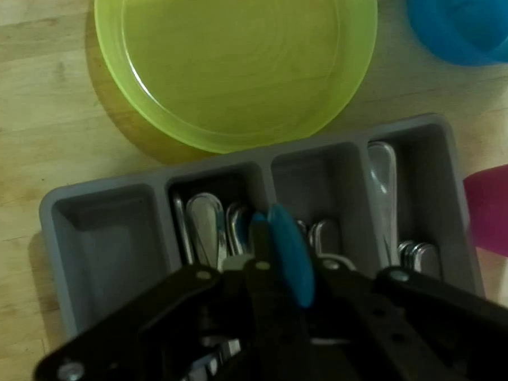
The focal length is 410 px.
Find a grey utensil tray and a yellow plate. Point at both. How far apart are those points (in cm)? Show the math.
Grey utensil tray: at (106, 217), depth ≈ 27.6 cm
Yellow plate: at (239, 71), depth ≈ 28.7 cm
Gap across the image ≈ 13.6 cm
Depth gap = 28.7 - 27.6 = 1.1 cm
Total distance = sqrt(gap across the image^2 + depth gap^2) = sqrt(13.6^2 + 1.1^2) = 13.6 cm
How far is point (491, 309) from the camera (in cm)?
10.5
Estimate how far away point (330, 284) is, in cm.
11.6
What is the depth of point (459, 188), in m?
0.256
